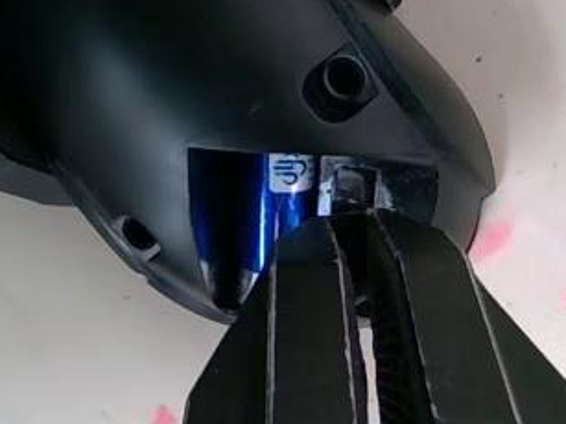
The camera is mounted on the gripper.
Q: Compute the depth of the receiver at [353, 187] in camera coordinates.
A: 11.4 centimetres
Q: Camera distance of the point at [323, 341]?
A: 7.0 centimetres
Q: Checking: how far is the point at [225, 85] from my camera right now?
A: 10.3 centimetres
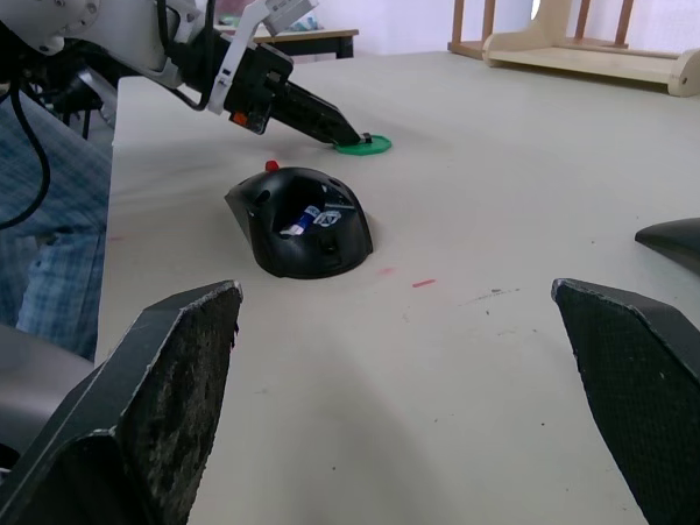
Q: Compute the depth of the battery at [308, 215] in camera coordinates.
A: 22.9 centimetres
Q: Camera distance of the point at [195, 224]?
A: 28.8 centimetres
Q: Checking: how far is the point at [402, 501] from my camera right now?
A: 12.6 centimetres
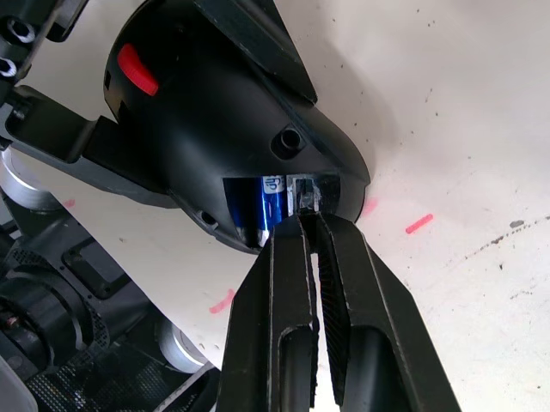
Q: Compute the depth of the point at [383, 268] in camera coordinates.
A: 7.1 centimetres
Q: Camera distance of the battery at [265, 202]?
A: 11.9 centimetres
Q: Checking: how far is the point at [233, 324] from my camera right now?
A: 6.2 centimetres
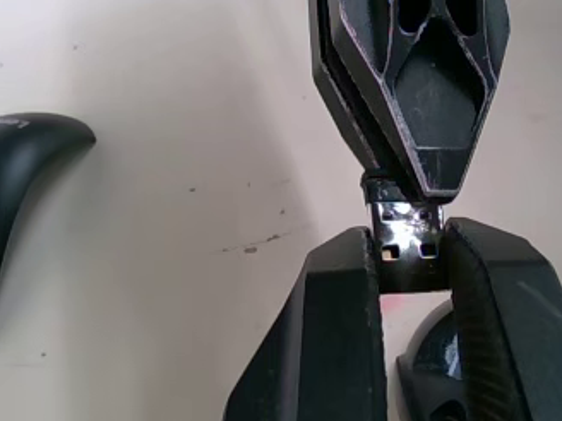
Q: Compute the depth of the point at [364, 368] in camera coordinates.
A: 6.7 centimetres
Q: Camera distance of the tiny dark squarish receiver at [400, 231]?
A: 10.1 centimetres
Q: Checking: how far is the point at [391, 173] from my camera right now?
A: 10.5 centimetres
